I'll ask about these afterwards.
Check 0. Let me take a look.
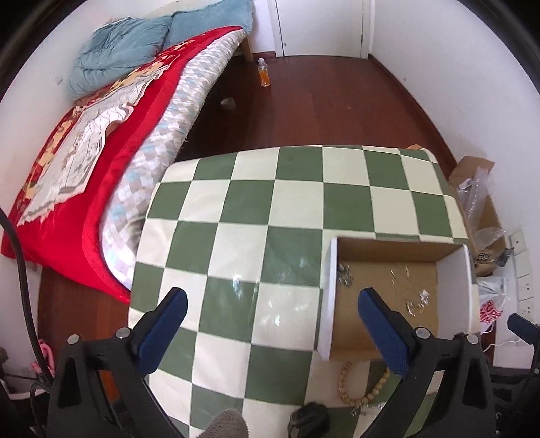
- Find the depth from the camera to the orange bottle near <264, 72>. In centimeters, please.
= 110.5
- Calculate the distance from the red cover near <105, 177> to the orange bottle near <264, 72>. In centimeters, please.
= 126.4
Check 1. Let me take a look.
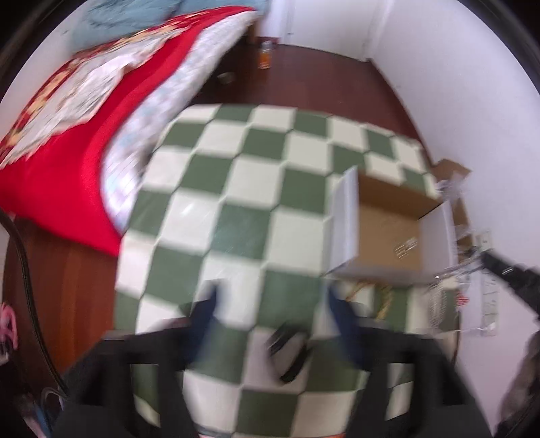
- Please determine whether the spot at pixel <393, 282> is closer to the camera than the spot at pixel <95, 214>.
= yes
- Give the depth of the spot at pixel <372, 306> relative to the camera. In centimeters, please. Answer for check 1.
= 24.1
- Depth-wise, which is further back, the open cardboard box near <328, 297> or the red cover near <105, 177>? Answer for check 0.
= red cover
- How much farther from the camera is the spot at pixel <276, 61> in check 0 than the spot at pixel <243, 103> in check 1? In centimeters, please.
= 45.4
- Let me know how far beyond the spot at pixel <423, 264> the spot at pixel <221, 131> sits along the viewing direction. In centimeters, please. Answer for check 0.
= 80.2
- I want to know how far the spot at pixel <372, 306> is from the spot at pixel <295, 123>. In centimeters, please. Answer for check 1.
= 33.1
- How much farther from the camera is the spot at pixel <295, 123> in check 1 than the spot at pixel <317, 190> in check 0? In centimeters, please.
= 5.3
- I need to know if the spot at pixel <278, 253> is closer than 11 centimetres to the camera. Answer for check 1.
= no
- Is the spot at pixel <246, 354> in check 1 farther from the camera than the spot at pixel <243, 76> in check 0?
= no
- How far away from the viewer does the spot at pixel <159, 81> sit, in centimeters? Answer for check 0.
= 50.9
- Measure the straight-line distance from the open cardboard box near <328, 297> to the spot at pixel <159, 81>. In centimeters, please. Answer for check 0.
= 80.4
